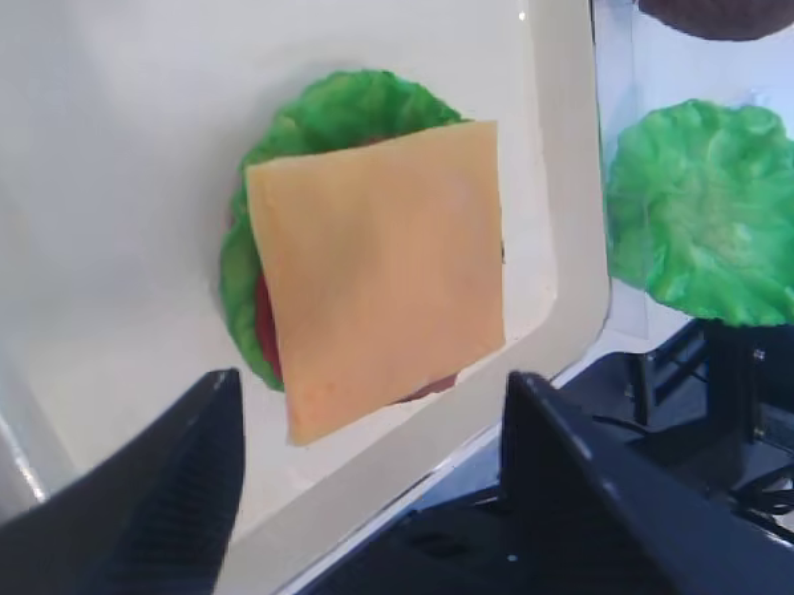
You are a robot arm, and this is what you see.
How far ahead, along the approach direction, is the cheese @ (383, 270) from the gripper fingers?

8 cm

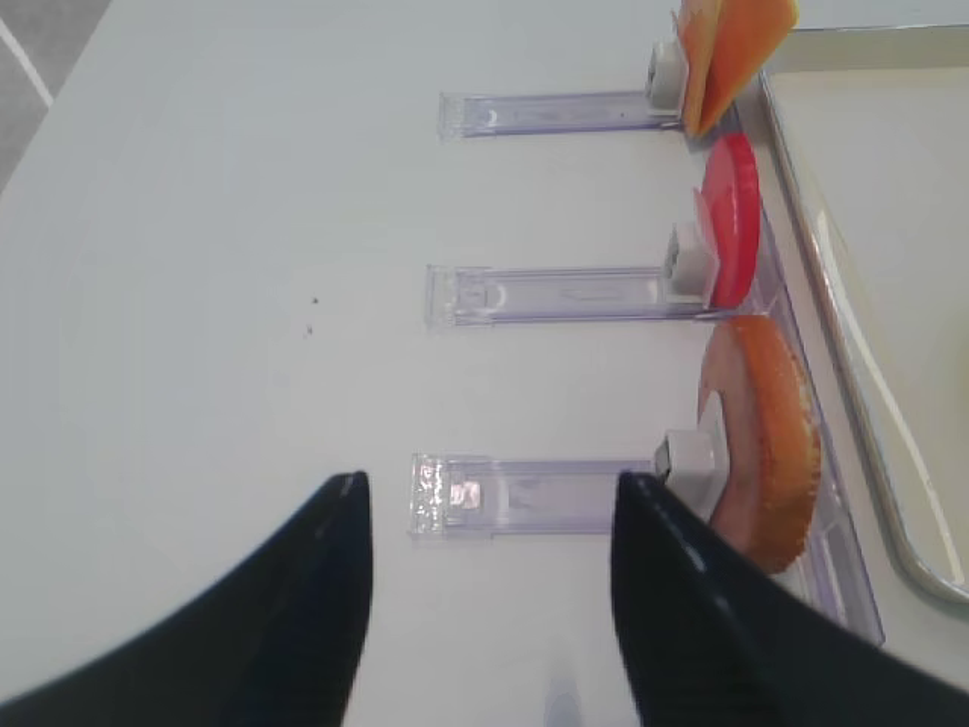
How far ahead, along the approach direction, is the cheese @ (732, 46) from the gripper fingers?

34 cm

